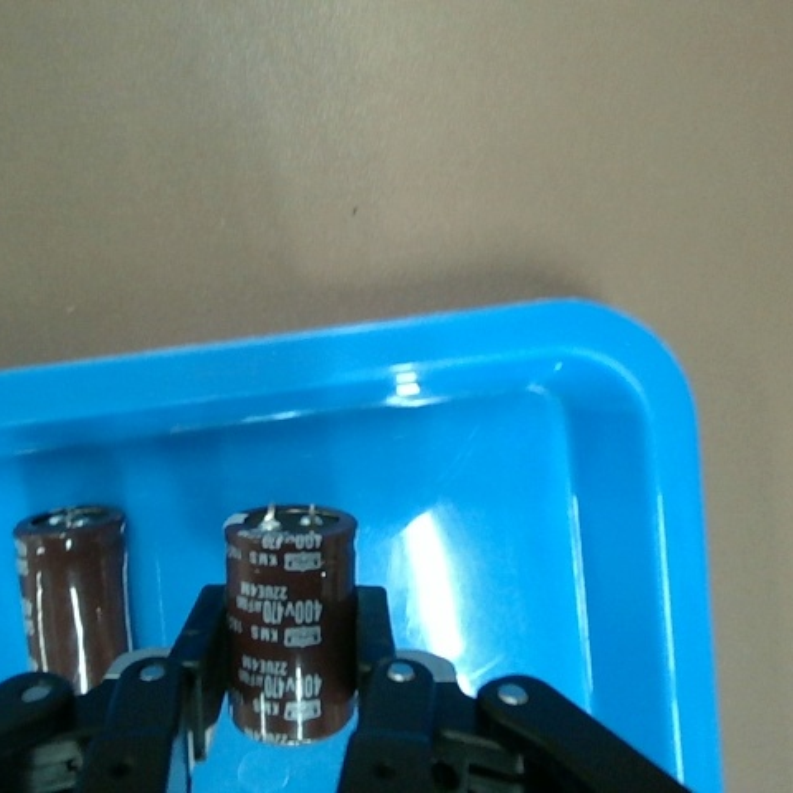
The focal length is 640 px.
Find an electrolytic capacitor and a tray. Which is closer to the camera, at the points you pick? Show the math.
Electrolytic capacitor: at (289, 625), depth ≈ 13.2 cm
Tray: at (625, 498), depth ≈ 18.1 cm
Depths: 13.2 < 18.1
Closer to the camera: electrolytic capacitor
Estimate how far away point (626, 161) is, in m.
0.192
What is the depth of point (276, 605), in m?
0.132
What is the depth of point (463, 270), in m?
0.193
